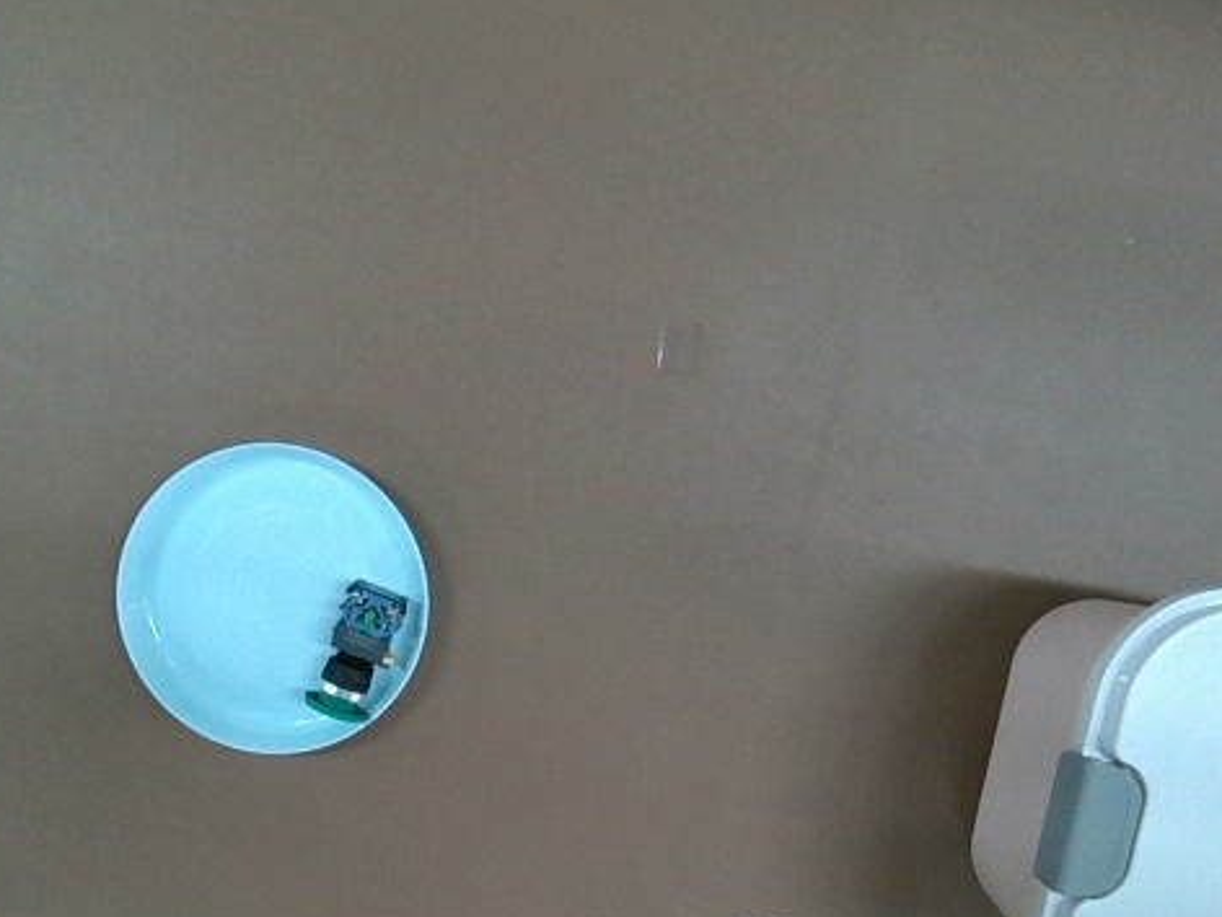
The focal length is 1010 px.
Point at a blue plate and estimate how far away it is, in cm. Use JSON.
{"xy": [205, 578], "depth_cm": 60.3}
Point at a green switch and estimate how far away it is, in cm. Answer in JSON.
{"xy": [358, 651], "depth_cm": 58.0}
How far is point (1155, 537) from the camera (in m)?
0.589
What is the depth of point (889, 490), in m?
0.590
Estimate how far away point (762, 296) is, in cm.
58.0
